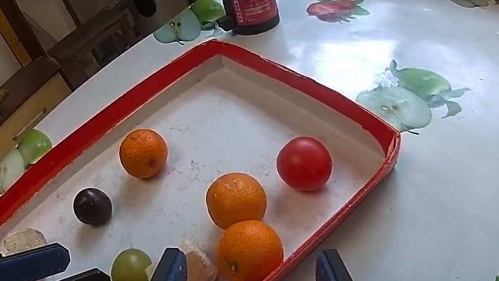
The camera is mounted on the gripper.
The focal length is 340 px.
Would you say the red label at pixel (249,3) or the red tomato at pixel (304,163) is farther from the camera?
red label

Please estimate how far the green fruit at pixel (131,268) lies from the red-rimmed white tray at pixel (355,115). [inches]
7

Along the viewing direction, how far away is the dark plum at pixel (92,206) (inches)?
9

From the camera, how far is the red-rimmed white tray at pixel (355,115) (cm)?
21

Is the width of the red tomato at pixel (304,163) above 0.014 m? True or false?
true

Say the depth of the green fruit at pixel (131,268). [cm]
18

